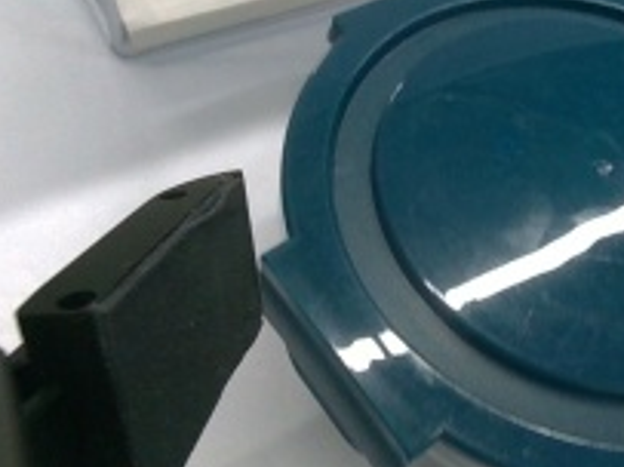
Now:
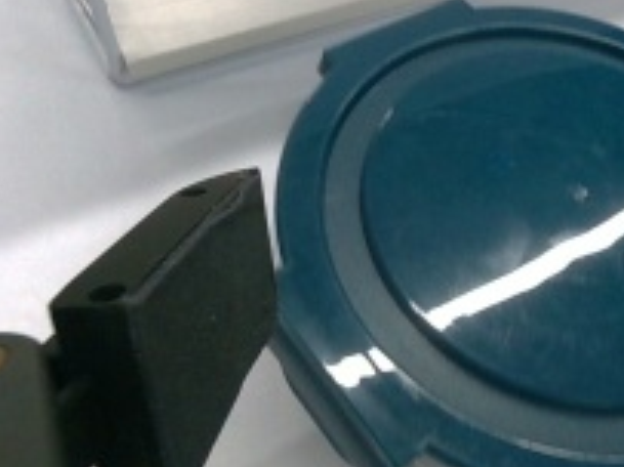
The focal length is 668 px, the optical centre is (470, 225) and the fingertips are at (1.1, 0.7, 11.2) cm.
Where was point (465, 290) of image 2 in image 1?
[484, 269]
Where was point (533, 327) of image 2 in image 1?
[555, 309]
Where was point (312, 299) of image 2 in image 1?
[320, 277]
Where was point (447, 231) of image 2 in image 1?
[464, 207]
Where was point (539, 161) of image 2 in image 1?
[562, 135]
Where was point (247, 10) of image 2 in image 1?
out of view
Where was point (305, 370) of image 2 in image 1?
[313, 352]
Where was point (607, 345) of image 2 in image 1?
out of view
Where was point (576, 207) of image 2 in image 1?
[600, 183]
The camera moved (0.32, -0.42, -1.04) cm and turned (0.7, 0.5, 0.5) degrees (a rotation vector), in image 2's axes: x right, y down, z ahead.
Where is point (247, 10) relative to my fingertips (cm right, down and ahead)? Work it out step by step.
Match in image 1: out of view, so can't triangulate
Depth by eye: about 25.7 cm
Right of the camera = (x - centre x) * depth / focal length = (247 - 470) * 25.7 / 668 = -8.6 cm
Down from the camera = (y - centre y) * depth / focal length = (10 - 225) * 25.7 / 668 = -8.3 cm
From the fingertips = (right, down, depth) - fingertips = (-8.6, -8.3, 25.7) - (1.1, 0.7, 11.2) = (-9.7, -9.0, 14.5) cm
Is that point where the fingertips would close? no
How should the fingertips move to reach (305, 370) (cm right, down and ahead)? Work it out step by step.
Match in image 1: (313, 352)
Lens distortion: small
With the camera's turn undone = (313, 352) rotated by (-0.7, -0.5, -0.5) degrees = (308, 362)
Disparity in y = 362 - 370 = -8 px, too small to triangulate
Depth by eye: about 13.5 cm
Right of the camera = (x - centre x) * depth / focal length = (305 - 470) * 13.5 / 668 = -3.3 cm
Down from the camera = (y - centre y) * depth / focal length = (370 - 225) * 13.5 / 668 = 2.9 cm
From the fingertips = (right, down, depth) - fingertips = (-3.3, 2.9, 13.5) - (1.1, 0.7, 11.2) = (-4.4, 2.2, 2.3) cm
Is that point where the fingertips would close? no
